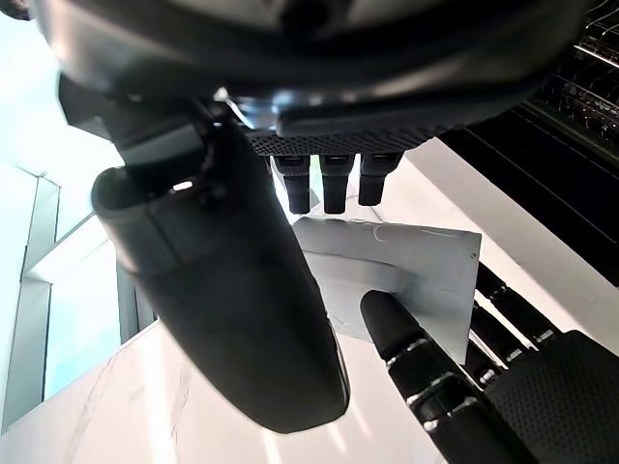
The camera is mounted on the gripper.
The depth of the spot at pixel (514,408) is 14.1 centimeters.
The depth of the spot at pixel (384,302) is 13.4 centimeters.
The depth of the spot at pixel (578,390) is 12.5 centimeters.
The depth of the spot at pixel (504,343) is 16.4 centimeters.
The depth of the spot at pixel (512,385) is 14.8 centimeters.
